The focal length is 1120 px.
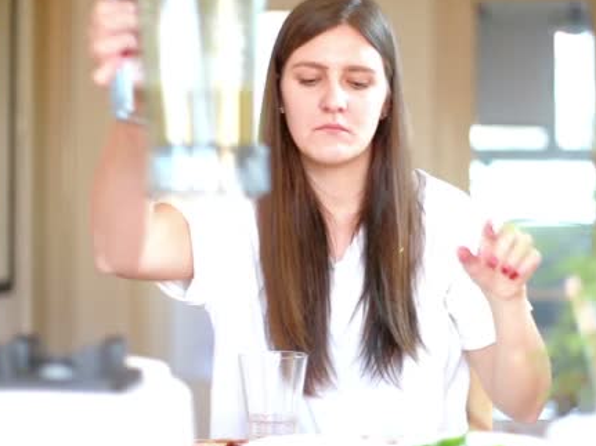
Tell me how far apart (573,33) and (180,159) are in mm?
3862

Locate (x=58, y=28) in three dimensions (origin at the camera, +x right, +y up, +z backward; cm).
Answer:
(-92, 75, -432)

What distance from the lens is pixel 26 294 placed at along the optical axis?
13.8 ft

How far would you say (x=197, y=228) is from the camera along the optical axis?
5.05 feet

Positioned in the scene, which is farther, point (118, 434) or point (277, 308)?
point (277, 308)

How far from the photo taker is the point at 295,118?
1.39 m

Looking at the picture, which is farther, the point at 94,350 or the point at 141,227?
the point at 141,227

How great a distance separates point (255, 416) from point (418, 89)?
3.31 meters

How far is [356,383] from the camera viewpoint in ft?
4.57

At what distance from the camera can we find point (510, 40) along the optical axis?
443cm

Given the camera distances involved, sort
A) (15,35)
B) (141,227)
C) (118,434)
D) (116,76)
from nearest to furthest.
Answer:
(118,434) → (116,76) → (141,227) → (15,35)

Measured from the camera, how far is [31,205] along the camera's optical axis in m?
4.23

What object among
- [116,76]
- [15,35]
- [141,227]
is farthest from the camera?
[15,35]

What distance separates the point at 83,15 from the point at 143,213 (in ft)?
10.9

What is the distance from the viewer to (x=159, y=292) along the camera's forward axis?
4438mm

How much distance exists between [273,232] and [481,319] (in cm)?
30

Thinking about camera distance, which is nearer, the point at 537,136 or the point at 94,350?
the point at 94,350

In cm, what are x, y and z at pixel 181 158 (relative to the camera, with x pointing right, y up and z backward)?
(-9, 5, -83)

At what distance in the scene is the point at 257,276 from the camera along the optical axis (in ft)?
4.94

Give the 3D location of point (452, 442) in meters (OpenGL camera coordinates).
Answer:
(0.13, -0.18, -0.91)

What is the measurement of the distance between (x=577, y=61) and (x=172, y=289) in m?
3.22

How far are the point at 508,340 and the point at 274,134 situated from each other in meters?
0.42

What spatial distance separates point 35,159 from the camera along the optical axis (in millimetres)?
4259
